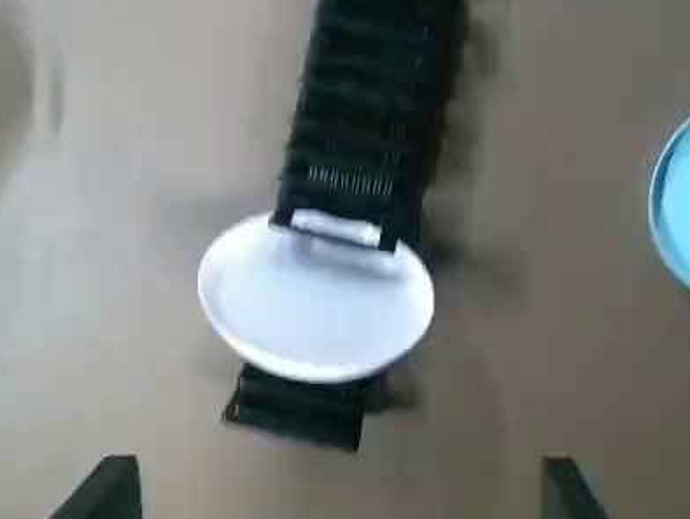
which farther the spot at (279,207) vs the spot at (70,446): the spot at (70,446)
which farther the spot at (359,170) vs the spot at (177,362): the spot at (177,362)
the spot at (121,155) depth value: 62.7 centimetres
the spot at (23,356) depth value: 67.3 centimetres
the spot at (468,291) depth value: 61.9 centimetres
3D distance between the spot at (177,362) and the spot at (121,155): 20.0 centimetres
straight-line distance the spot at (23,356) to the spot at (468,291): 43.0 centimetres
